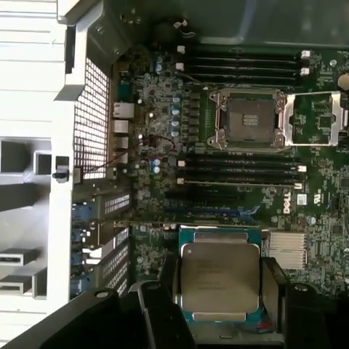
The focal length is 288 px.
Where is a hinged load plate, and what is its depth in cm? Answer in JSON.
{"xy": [315, 119], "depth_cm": 35.2}
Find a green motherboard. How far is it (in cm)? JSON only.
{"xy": [184, 117], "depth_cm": 35.4}
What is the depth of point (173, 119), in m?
0.35
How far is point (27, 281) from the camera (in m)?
0.36
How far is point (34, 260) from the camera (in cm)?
37.8
